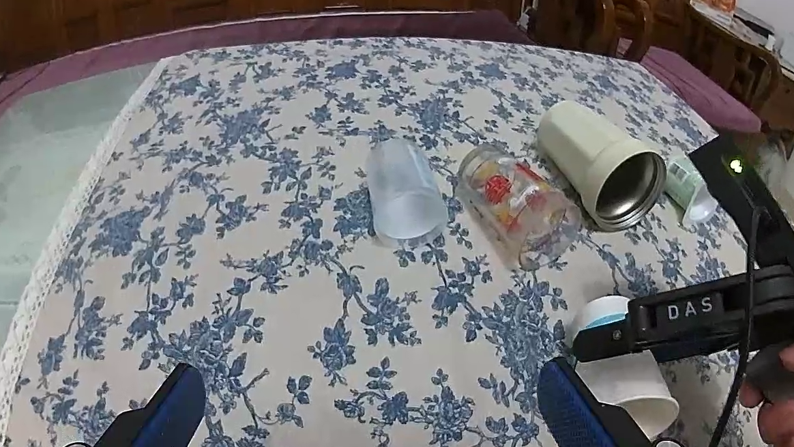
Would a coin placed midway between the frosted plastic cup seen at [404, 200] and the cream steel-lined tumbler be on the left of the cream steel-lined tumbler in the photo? yes
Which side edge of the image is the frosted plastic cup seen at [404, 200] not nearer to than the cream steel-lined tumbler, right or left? right
